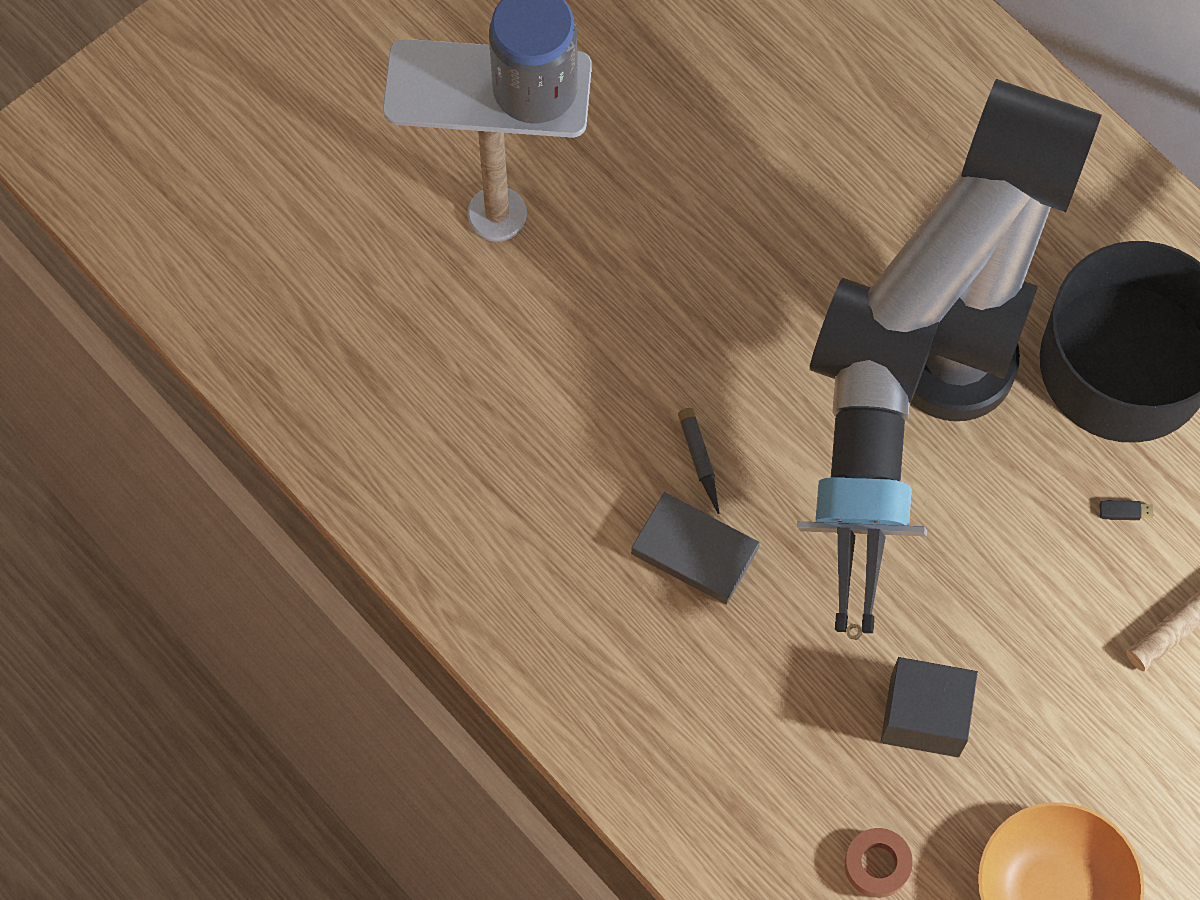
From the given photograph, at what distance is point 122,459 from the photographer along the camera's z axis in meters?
2.52

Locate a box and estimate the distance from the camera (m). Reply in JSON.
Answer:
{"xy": [929, 707], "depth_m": 2.387}

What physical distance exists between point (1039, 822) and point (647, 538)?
440mm

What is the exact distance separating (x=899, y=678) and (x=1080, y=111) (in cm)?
52.6

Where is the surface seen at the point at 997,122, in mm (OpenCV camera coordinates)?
(342, -282, 2304)

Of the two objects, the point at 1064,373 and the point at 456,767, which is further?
the point at 1064,373

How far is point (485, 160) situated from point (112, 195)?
399 mm

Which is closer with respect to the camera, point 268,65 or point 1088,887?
point 1088,887

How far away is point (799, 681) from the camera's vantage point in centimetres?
246.1

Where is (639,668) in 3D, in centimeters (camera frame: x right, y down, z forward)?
(3.6, 20.1, 246.4)

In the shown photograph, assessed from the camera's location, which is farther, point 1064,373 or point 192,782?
point 192,782

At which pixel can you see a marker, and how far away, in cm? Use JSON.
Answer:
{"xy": [699, 453], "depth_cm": 252.2}

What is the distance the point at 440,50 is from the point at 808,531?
1.787 feet

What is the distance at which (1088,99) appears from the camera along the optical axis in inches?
105.17

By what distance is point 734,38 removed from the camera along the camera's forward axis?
2.69 metres

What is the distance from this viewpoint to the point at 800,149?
8.697ft

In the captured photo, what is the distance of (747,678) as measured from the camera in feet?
8.07

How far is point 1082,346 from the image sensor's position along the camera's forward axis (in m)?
2.57

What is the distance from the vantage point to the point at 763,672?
246.3cm
